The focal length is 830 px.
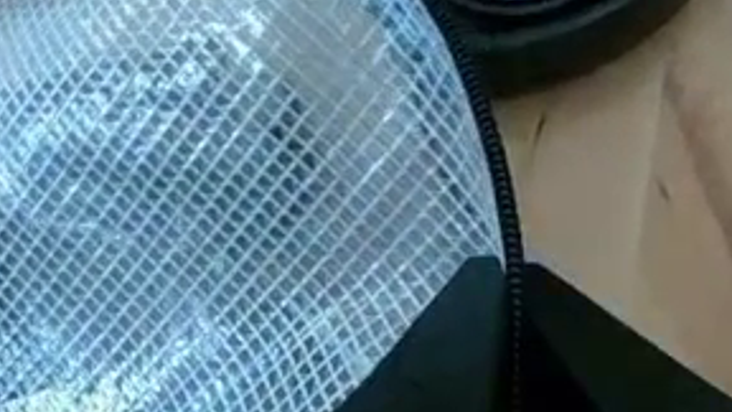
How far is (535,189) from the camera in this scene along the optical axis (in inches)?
9.47

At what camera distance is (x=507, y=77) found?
0.817ft

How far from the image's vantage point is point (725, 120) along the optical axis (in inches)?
9.26

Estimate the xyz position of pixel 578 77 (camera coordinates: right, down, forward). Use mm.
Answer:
(66, -40, 251)

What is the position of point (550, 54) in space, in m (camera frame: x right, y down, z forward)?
(0.056, -0.046, 0.244)

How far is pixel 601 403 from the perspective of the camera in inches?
2.64

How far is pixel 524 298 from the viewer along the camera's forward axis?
0.091m

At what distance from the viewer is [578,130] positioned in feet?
0.801

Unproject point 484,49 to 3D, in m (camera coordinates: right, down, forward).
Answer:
(0.036, -0.048, 0.246)

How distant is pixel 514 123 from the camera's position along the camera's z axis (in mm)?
250

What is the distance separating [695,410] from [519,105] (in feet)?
0.637

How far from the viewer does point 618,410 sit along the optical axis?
0.065 m

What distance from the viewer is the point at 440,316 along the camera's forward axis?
0.280 feet
